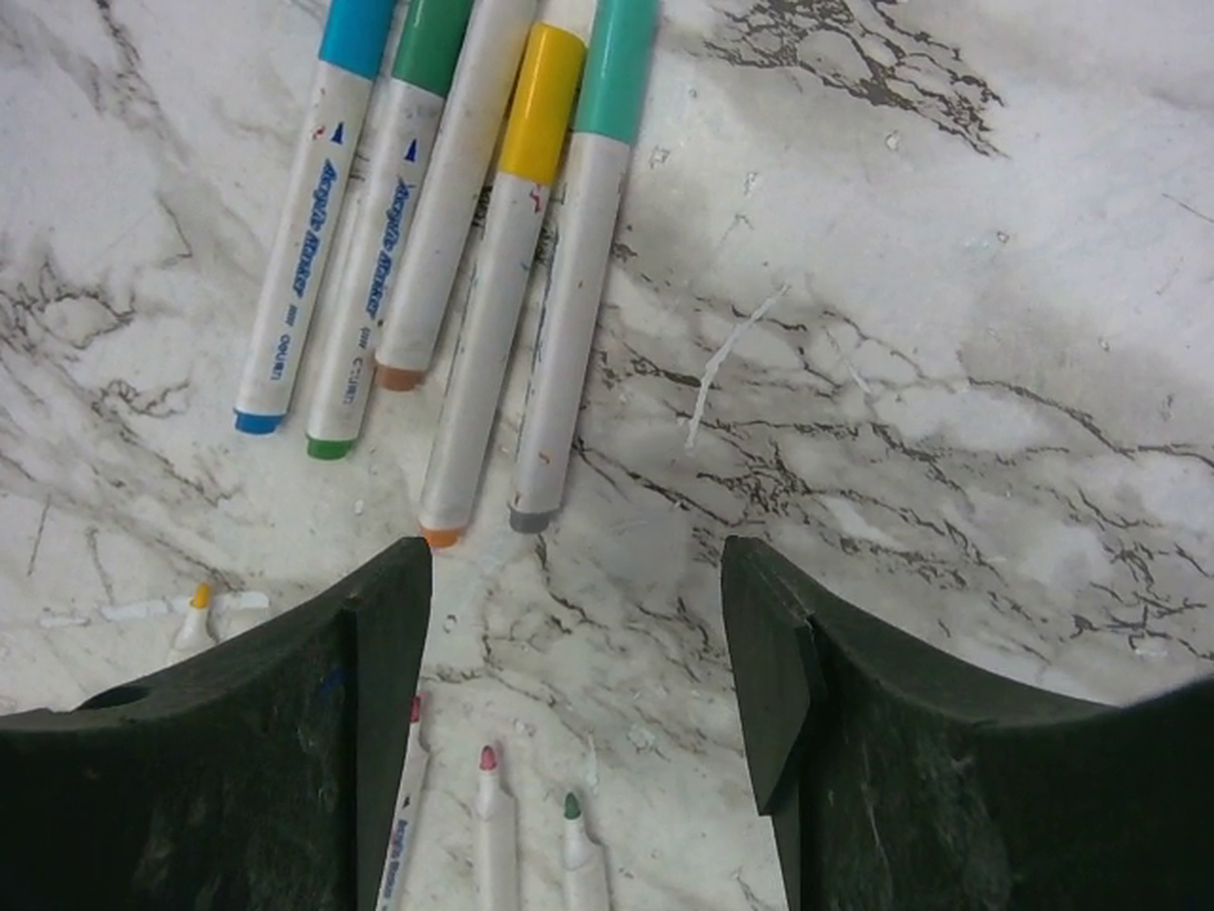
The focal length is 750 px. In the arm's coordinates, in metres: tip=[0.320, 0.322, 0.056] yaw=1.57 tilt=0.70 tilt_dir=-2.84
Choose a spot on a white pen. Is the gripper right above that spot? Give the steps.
White pen: at (496, 38)
Where the gripper would land: (617, 499)
Gap right in the image ≈ -0.023 m
Gap up in the image ≈ 0.103 m
Image right, in the arm's axes = (cos(yaw), sin(yaw)) = (cos(1.57), sin(1.57)) = (0.001, 1.000)
Image up, in the arm's axes = (-sin(yaw), cos(yaw)) = (-1.000, 0.001)
Move = gap right × image right + gap up × image up = -0.023 × (0.001, 1.000) + 0.103 × (-1.000, 0.001) = (-0.103, -0.023) m
New position = tip + move = (0.320, 0.322) + (-0.103, -0.023) = (0.217, 0.299) m
Length of the move = √((-0.103)² + (-0.023)²) = 0.106 m
Lined up (within 0.02 m)? 0.106 ≥ 0.02, so no
